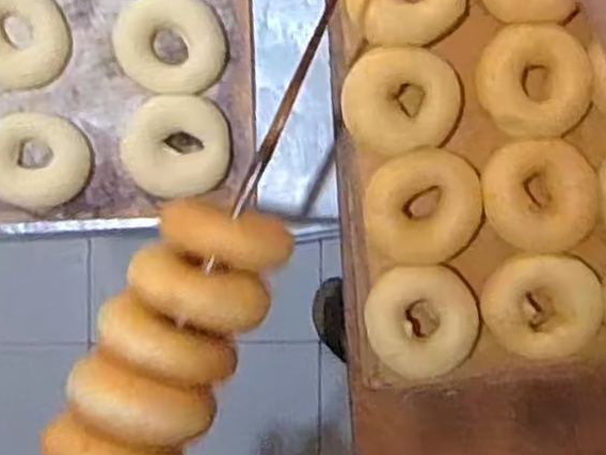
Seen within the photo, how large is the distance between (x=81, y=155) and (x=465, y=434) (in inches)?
15.48

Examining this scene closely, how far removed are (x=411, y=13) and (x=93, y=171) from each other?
0.950ft

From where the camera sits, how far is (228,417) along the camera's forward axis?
4.913ft

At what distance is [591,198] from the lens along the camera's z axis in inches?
23.39

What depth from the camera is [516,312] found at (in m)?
0.59

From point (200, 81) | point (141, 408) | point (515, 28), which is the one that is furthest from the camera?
point (200, 81)

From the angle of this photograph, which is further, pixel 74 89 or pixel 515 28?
pixel 74 89

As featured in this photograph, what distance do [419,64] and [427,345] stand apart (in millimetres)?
213

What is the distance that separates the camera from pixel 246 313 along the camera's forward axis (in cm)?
51.4

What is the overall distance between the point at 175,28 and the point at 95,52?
0.07m

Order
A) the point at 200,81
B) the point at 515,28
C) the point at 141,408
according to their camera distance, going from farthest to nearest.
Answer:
1. the point at 200,81
2. the point at 515,28
3. the point at 141,408

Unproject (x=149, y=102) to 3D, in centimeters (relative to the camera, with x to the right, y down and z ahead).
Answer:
(-12.3, -10.3, 65.1)

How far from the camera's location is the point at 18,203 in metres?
0.67

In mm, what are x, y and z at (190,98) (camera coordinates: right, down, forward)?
(-91, -106, 651)

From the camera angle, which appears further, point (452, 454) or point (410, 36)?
point (452, 454)

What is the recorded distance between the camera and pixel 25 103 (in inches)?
26.02

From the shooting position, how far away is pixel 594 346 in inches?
25.05

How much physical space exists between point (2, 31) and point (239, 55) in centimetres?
18.8

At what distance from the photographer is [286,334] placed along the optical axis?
1.46 m

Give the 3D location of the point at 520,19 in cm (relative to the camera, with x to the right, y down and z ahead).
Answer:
(16.6, -15.9, 58.0)

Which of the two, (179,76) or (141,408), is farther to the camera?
(179,76)

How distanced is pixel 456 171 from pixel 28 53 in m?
0.36

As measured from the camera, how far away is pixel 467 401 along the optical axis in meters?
0.67
